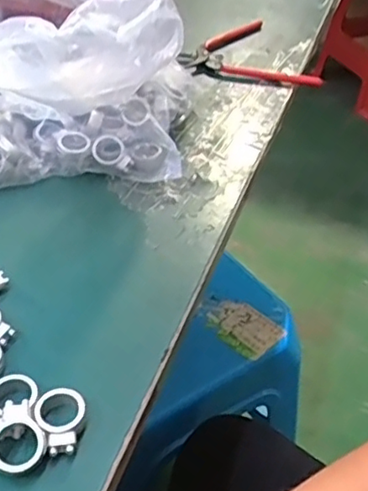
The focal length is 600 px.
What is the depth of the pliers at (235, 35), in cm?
61.7
